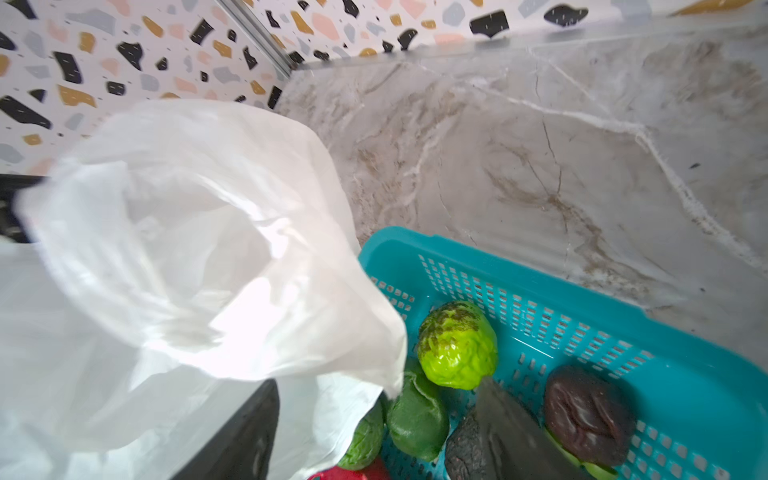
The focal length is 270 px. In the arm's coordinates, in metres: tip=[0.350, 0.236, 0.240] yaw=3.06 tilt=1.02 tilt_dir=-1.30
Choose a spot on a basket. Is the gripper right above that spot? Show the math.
Basket: pixel (681, 371)
Spot straight below the gripper: (485, 381)
Gap right in the image ~ 0.121 m
Gap up in the image ~ 0.006 m
Image right, in the arm's axes = (cos(yaw), sin(yaw)) = (cos(3.06), sin(3.06)) = (-0.997, 0.082)
Image up, in the arm's axes = (-sin(yaw), cos(yaw)) = (-0.082, -0.997)
Move = gap right * image right + gap up * image up = 0.121 * (-0.997, 0.082) + 0.006 * (-0.082, -0.997) = (-0.121, 0.004) m
Target = tip + move = (0.350, 0.236) + (-0.121, 0.004) = (0.229, 0.240) m
Length of the move = sqrt((-0.121)**2 + 0.004**2) = 0.121 m
Lined up (within 0.02 m)? 0.121 >= 0.02, so no
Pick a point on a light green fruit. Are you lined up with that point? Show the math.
Light green fruit: pixel (457, 351)
Spot straight below the gripper: (485, 381)
Gap right in the image ~ -0.006 m
Gap up in the image ~ 0.023 m
Image right, in the arm's axes = (cos(yaw), sin(yaw)) = (cos(3.06), sin(3.06)) = (-0.997, 0.082)
Image up, in the arm's axes = (-sin(yaw), cos(yaw)) = (-0.082, -0.997)
Move = gap right * image right + gap up * image up = -0.006 * (-0.997, 0.082) + 0.023 * (-0.082, -0.997) = (0.004, -0.023) m
Target = tip + move = (0.350, 0.236) + (0.004, -0.023) = (0.354, 0.213) m
Length of the move = sqrt(0.004**2 + (-0.023)**2) = 0.023 m
Lined up (within 0.02 m)? 0.023 >= 0.02, so no
